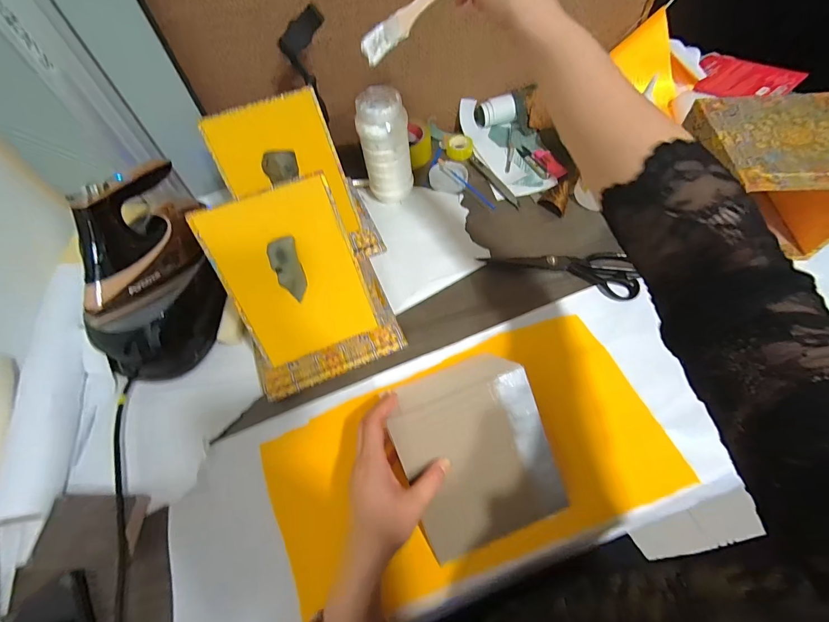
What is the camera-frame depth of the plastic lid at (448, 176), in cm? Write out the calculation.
Opposite edges: (428, 176), (468, 176)
Physical span parallel to the image plane ~ 7.6 cm
Span in the image = 468 - 428 = 40 px
Focal length ~ 360 px
Depth = focal length * physical span / span in the image = 360 * 7.6 / 40 = 68.4 cm
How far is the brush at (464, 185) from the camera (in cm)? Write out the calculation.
Opposite edges: (441, 159), (495, 208)
Physical span parallel to the image plane ~ 13.1 cm
Span in the image = sqrt((495 - 441)**2 + (208 - 159)**2) = 73 px
Depth = focal length * physical span / span in the image = 360 * 13.1 / 73 = 64.6 cm
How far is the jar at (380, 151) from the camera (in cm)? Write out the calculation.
Opposite edges: (376, 85), (393, 203)
Physical span parallel to the image plane ~ 19.6 cm
Span in the image = sqrt((393 - 376)**2 + (203 - 85)**2) = 119 px
Depth = focal length * physical span / span in the image = 360 * 19.6 / 119 = 59.3 cm
